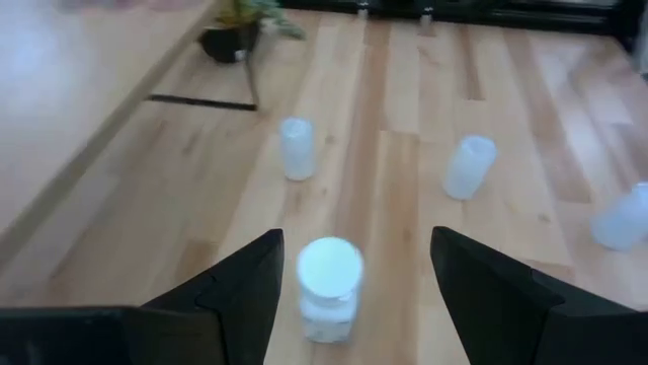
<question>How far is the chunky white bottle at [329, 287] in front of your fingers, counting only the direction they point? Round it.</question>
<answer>0.06 m</answer>
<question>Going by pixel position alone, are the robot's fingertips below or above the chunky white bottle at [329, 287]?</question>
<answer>above</answer>
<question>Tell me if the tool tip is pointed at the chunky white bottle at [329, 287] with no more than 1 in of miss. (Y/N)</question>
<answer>N</answer>
